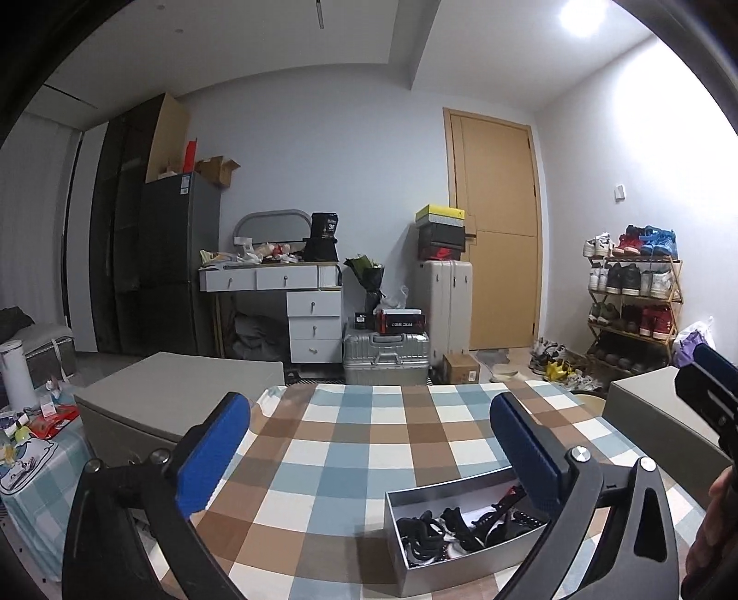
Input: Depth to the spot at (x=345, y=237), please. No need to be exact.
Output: About 82 inches
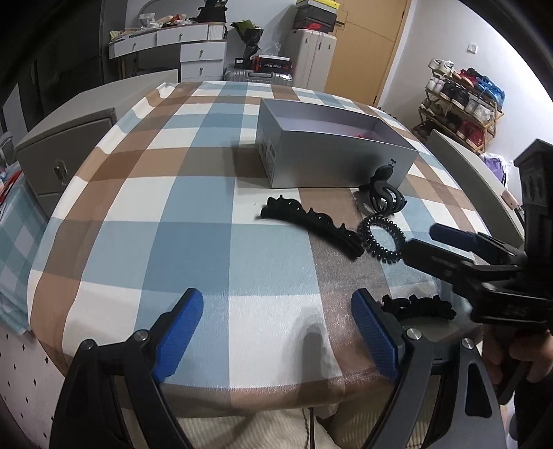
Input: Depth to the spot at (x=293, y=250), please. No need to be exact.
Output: About 6 inches
